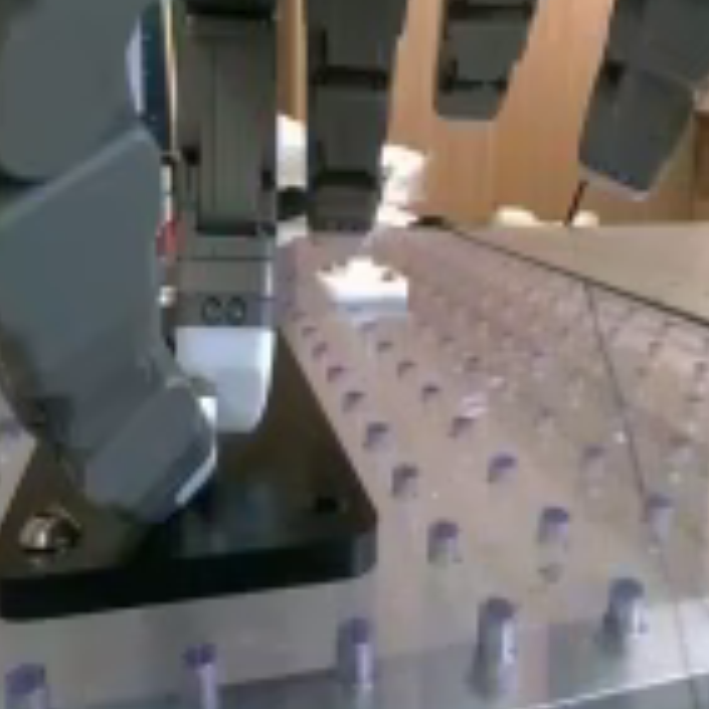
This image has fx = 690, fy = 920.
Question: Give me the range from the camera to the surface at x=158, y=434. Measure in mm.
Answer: 97

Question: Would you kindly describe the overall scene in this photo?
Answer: The photo shows a blurry close-up of dark grey mechanical parts on the left, beside a glossy black plate. A clear or shiny surface dotted with rows of small, purplish spots or pegs stretches away to the right, with a white object resting farther back. Behind it are more dark grey parts and a wood-coloured background.

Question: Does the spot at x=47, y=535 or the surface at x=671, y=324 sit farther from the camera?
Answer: surface at x=671, y=324

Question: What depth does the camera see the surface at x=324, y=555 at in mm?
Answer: 123

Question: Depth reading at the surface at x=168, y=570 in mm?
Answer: 116

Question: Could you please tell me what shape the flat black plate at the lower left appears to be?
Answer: It looks like a flat, four-sided plate with rounded corners.

